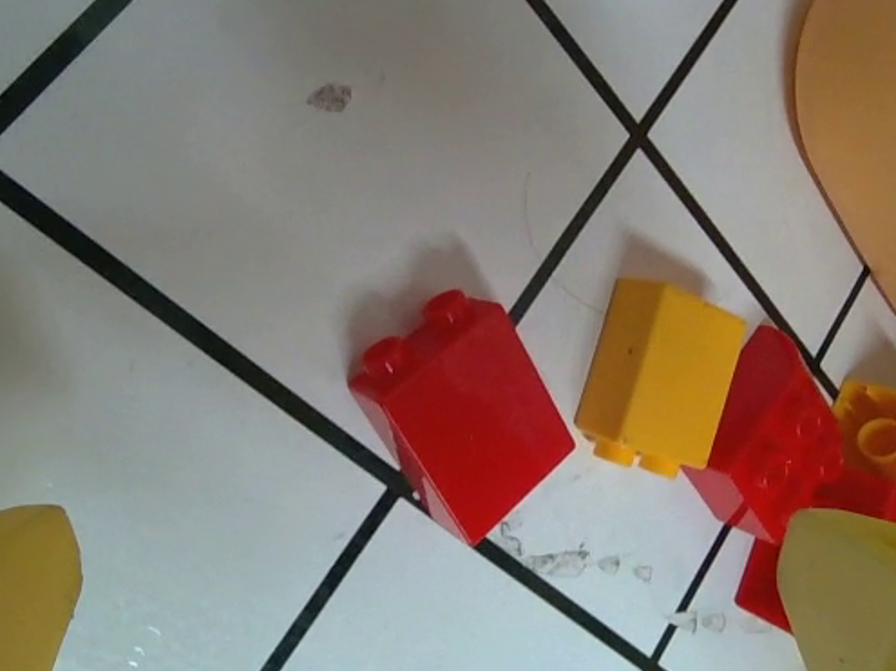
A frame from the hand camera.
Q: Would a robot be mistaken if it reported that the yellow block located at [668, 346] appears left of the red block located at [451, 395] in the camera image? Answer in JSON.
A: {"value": "yes"}
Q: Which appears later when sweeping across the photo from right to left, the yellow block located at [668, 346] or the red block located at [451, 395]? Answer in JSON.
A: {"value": "the red block"}
